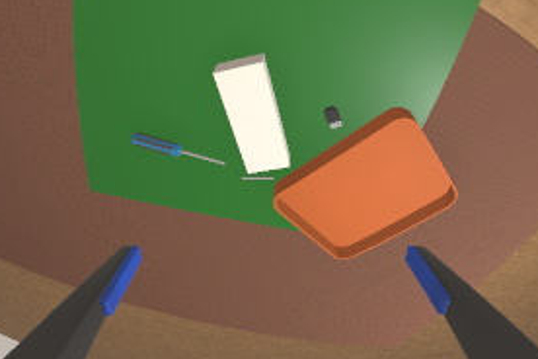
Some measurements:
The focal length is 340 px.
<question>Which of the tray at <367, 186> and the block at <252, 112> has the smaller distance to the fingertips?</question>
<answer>Between the tray at <367, 186> and the block at <252, 112>, the closer to the fingers is the block.</answer>
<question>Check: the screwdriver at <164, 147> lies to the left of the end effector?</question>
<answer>Yes.</answer>
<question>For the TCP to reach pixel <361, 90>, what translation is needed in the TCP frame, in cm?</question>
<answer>My fingers reach pixel <361, 90> once I move 11 centimetres to the right, 3 centimetres up and 31 centimetres forward.</answer>
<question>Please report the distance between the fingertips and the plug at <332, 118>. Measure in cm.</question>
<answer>From the fingertips, the distance to the plug at <332, 118> comes to 33 centimetres.</answer>
